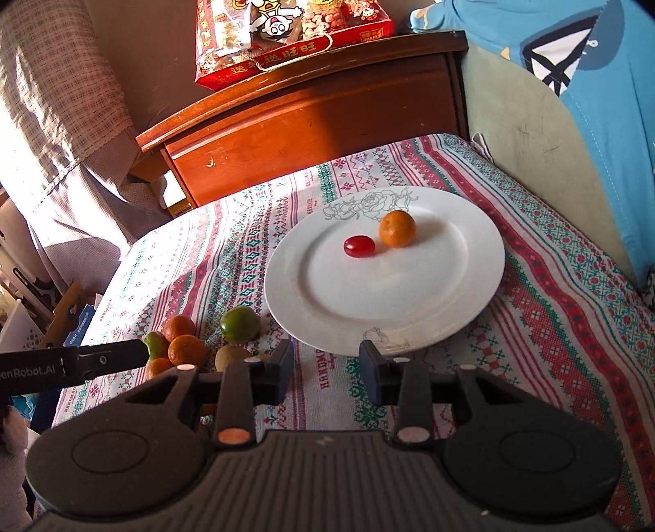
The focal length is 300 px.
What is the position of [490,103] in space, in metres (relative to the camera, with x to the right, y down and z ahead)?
(0.204, -0.210, 0.289)

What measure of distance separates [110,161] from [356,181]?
521mm

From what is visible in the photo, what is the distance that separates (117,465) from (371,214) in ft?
0.97

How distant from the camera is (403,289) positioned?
0.22 meters

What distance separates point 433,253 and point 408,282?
0.04 m

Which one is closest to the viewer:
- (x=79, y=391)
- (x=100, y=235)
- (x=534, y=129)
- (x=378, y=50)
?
(x=534, y=129)

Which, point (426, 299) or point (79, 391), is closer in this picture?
point (426, 299)

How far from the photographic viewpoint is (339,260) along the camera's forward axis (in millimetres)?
270

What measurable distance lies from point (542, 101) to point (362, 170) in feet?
0.79

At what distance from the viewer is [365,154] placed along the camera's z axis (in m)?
0.40

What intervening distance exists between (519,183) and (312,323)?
0.928 ft

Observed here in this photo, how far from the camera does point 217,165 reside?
0.42m

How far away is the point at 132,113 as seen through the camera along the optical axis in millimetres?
667

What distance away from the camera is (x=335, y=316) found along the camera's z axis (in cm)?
22.2

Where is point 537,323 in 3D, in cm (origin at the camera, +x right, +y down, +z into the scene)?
(14.0, 3.2, 16.2)

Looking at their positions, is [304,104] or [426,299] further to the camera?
[304,104]

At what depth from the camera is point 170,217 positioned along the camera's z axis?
2.077ft

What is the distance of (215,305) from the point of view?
0.29 meters

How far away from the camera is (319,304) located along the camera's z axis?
0.774 ft

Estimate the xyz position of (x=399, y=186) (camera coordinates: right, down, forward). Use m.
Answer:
(0.082, -0.095, 0.311)

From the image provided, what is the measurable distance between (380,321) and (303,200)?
8.62 inches

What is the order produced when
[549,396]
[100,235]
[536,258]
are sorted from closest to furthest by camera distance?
[549,396], [536,258], [100,235]

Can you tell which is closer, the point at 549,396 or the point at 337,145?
the point at 549,396
